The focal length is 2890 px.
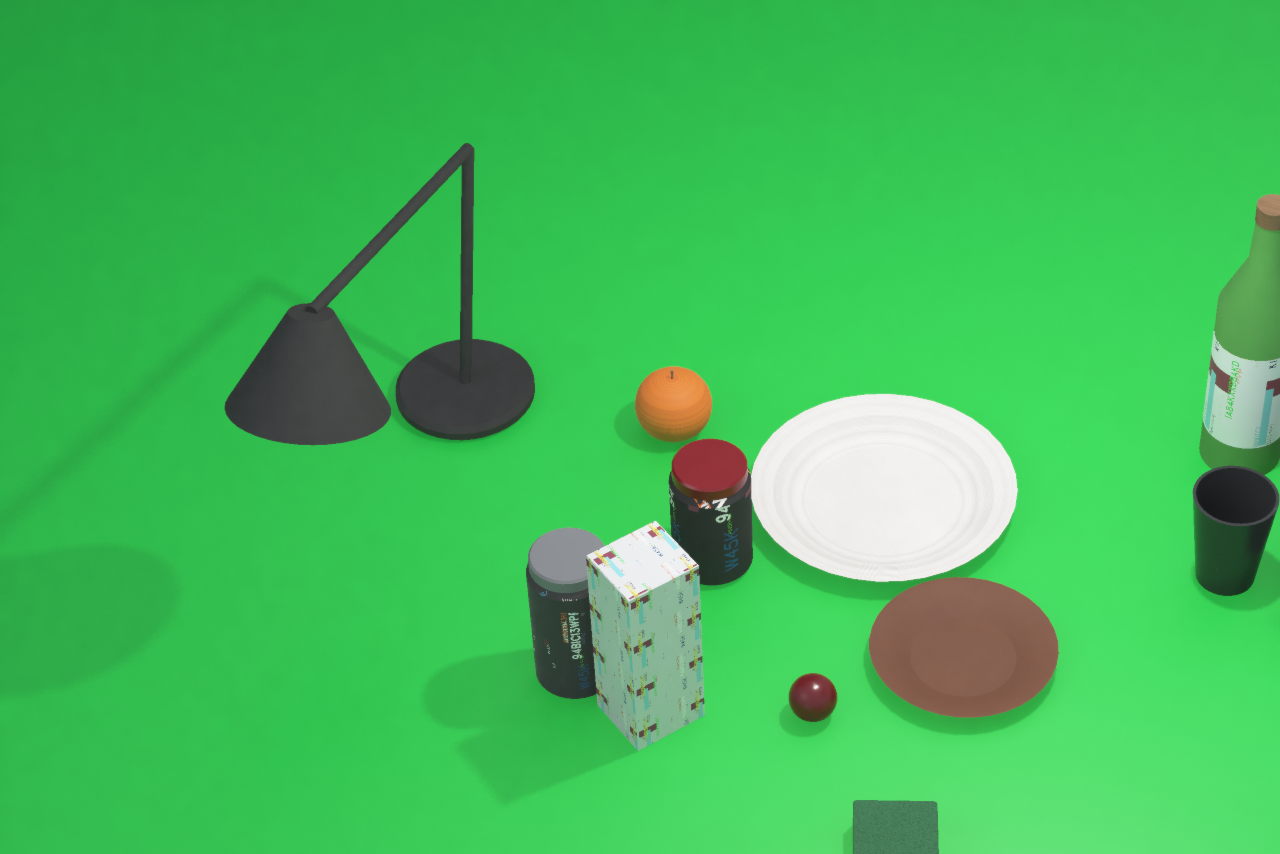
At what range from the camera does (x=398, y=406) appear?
9.277 feet

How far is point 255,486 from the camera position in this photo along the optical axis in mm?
2770

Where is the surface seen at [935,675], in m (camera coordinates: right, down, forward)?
(0.261, 0.219, 2.555)

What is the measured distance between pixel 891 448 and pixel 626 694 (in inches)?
17.20

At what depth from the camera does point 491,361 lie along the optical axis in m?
2.858

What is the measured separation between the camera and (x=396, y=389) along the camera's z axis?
2.840 meters

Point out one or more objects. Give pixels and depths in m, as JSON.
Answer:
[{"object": "plate", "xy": [883, 487], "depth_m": 2.728}]

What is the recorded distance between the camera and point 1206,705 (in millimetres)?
2522

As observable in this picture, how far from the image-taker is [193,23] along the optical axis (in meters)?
3.327

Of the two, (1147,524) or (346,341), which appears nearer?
(346,341)

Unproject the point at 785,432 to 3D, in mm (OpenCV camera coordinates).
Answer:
(139, 5, 2762)

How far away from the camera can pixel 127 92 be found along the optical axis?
3236mm

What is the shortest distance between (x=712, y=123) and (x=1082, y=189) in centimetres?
40.9

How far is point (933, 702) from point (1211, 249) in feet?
2.281

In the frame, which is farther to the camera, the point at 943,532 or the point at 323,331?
the point at 943,532

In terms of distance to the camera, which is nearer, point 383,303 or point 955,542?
point 955,542

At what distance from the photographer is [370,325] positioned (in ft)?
9.620

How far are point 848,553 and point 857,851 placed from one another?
0.365 meters
